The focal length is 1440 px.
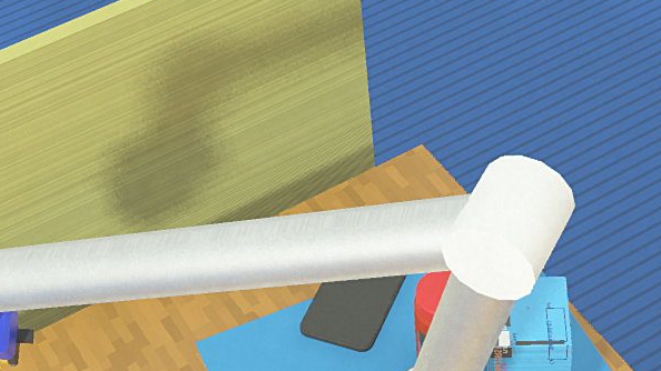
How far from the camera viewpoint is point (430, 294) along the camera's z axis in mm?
1313

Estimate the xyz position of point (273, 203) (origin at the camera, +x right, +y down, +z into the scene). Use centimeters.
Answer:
(-7.0, 2.2, 175.6)

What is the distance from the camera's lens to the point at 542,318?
1.190 m

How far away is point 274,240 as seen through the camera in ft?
2.791

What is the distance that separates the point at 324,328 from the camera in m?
1.431

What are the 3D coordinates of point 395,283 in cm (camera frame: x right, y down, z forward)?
(6.6, 10.0, 146.2)

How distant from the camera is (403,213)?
0.816 meters

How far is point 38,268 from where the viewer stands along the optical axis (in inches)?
36.70

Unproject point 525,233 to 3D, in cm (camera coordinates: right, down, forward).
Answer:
(10.5, 2.6, 77.0)

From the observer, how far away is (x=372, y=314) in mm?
1437

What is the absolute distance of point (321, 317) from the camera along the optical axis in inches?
56.72

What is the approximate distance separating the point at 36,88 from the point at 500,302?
759 millimetres

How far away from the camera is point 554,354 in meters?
1.179
